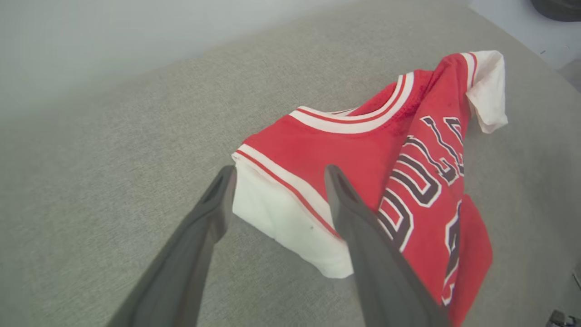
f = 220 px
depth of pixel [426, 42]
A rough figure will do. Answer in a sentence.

The range from the camera to pixel [426, 42] is 35 centimetres.

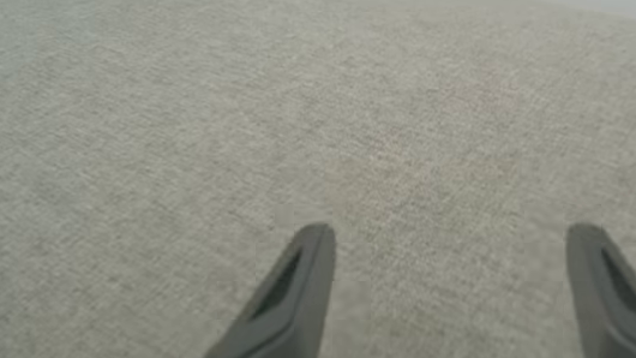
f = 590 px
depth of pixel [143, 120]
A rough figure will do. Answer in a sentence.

The range from the camera to pixel [143, 120] is 20 centimetres.

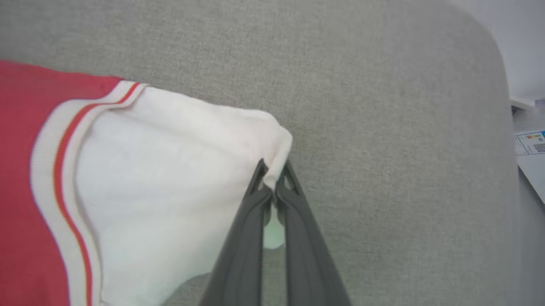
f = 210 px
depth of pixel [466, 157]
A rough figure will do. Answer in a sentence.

The range from the camera to pixel [466, 157] is 18 centimetres.

